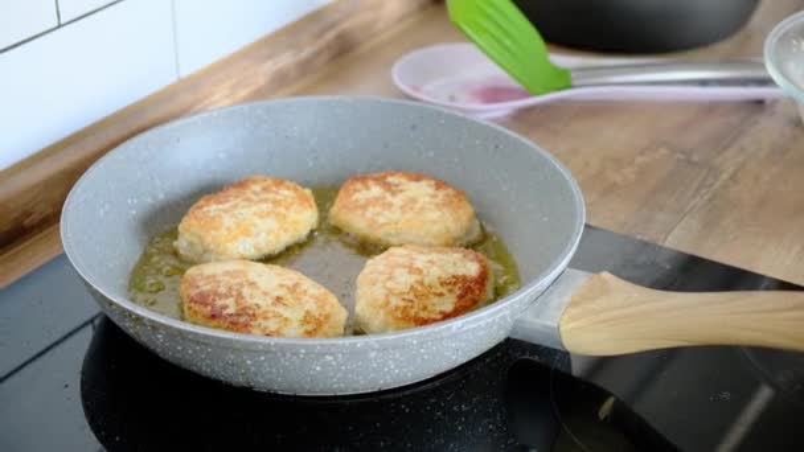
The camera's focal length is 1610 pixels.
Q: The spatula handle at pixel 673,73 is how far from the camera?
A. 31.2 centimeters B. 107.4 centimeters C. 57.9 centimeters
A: B.
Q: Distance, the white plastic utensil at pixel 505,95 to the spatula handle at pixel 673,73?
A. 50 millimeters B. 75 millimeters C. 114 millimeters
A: C.
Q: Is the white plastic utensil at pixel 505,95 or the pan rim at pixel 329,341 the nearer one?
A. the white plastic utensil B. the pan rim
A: B.
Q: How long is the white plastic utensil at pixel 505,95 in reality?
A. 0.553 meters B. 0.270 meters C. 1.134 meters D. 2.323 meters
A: B.
